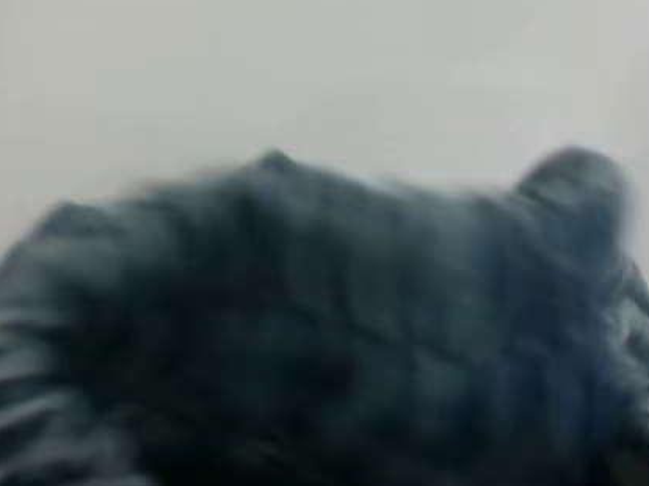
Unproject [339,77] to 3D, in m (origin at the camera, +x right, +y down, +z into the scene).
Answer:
(0.006, -0.069, 0.405)

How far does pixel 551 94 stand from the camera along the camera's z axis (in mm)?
407

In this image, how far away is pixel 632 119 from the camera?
40.4cm

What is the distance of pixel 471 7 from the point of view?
427mm

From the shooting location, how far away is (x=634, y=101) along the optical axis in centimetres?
40.9

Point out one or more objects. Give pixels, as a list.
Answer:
- ribbed waistband (312, 359)

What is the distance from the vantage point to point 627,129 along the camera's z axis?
402 millimetres

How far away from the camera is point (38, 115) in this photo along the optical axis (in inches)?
15.25

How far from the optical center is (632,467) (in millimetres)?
122

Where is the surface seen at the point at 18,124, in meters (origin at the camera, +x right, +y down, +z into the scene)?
(-0.121, -0.047, 0.385)

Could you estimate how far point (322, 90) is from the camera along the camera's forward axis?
40.1 cm
